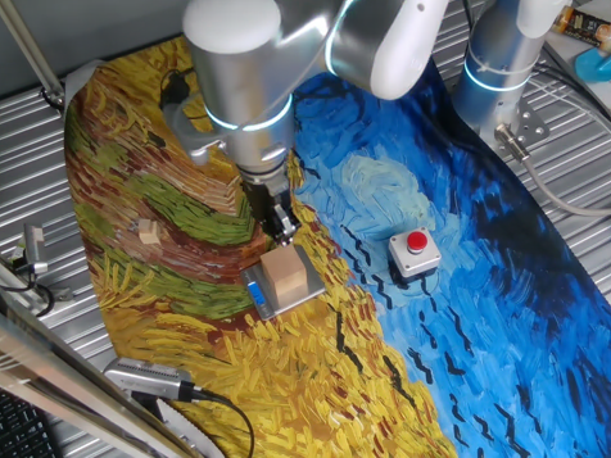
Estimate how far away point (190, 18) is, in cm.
54.8
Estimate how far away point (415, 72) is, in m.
0.643
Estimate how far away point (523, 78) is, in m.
1.068
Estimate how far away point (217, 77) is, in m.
0.599
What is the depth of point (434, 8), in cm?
60.8
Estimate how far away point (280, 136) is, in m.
0.698
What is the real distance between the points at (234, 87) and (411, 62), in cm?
18.6
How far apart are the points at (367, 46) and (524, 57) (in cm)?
50.2
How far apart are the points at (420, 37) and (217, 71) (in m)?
0.210
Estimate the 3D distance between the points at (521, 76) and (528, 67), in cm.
2.0
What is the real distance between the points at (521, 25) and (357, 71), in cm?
43.8
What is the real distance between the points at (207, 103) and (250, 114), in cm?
5.5
